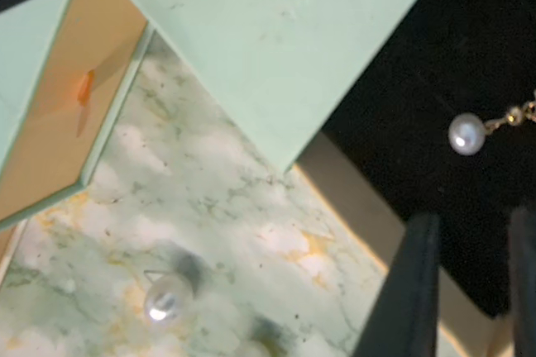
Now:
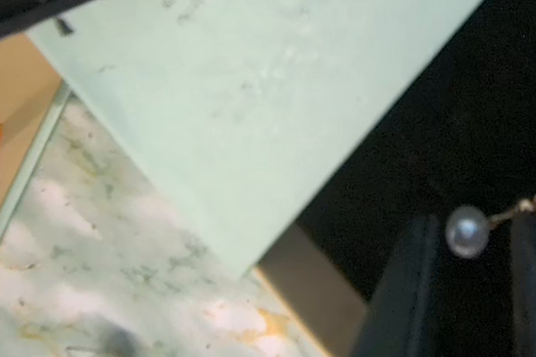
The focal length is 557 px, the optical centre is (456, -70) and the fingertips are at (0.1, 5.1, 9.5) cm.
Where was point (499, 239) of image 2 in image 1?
[493, 142]
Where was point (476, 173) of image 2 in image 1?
[474, 87]
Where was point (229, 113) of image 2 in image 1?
[272, 36]
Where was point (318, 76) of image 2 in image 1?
[340, 2]
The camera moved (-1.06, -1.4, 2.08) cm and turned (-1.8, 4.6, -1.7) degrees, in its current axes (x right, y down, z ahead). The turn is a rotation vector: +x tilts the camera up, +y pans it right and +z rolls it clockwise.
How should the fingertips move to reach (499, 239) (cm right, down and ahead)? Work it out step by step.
Same point in image 1: (493, 142)
Lens distortion: small
Corrected for the turn = (493, 142) rotated by (1.8, -4.6, 1.7) degrees = (442, 122)
Disparity in y = 122 - 239 = -117 px
Pixels from centre = 122 - (-70) = 192 px
Depth = (focal length × move down - pixels from centre × move ahead) / disparity = (557 × (-1.4) - 192 × 2.08) / (-117) = (-779.8 - 399.36) / (-117) = -1179.16 / (-117) = 10.1 cm
Right of the camera ≈ 0.8 cm
Down from the camera ≈ 5.2 cm
Offset = (right, down, depth) - fingertips = (0.8, 5.2, 10.1) - (0.1, 5.1, 9.5) = (0.7, 0.1, 0.6) cm
Would the fingertips close on that exact spot? yes
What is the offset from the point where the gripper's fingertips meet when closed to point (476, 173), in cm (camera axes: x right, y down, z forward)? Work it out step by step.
Same point in image 1: (474, 87)
Lens distortion: small
Corrected for the turn = (474, 87) rotated by (1.8, -4.6, 1.7) degrees = (425, 68)
Disparity in y = 68 - 173 = -105 px
Pixels from centre = 68 - (-70) = 138 px
Depth = (focal length × move down - pixels from centre × move ahead) / disparity = (557 × (-1.4) - 138 × 2.08) / (-105) = (-779.8 - 287.04) / (-105) = -1066.84 / (-105) = 10.2 cm
Right of the camera ≈ 0.4 cm
Down from the camera ≈ 4.2 cm
Offset = (right, down, depth) - fingertips = (0.4, 4.2, 10.2) - (0.1, 5.1, 9.5) = (0.3, -0.9, 0.7) cm
Would the fingertips close on that exact spot? maybe
